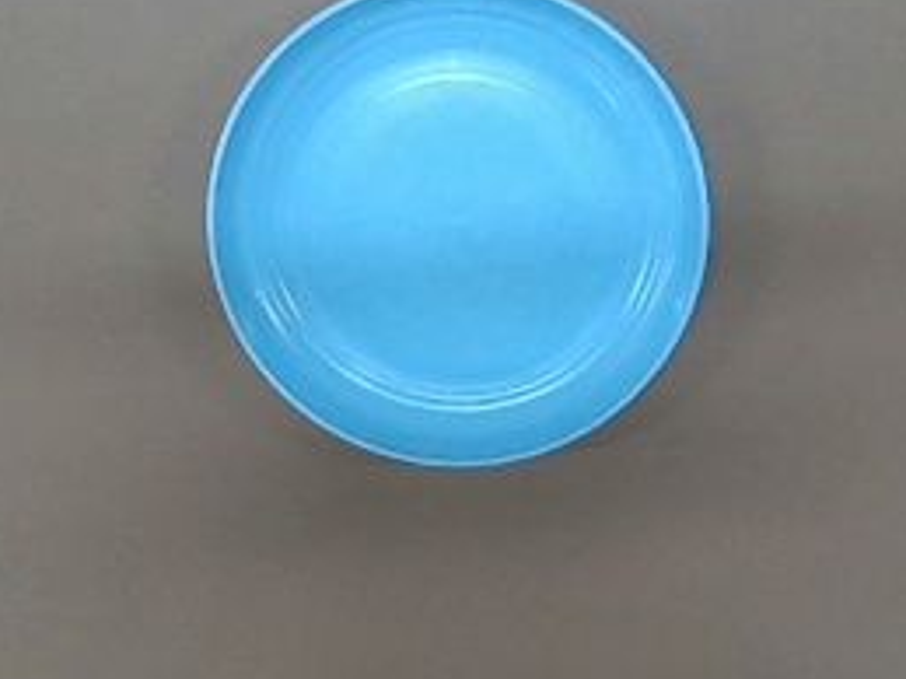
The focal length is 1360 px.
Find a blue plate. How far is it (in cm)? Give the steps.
Pixel: (459, 201)
Edge pixels: (208, 220), (708, 220)
Apparent span = 708 - 208 = 500 px
Real span: about 19.7 cm
Depth = focal length * real span / apparent span = 1360 * 19.7 / 500 = 53.6 cm
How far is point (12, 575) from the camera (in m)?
0.601
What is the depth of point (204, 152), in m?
0.555
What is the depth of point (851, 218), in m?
0.550
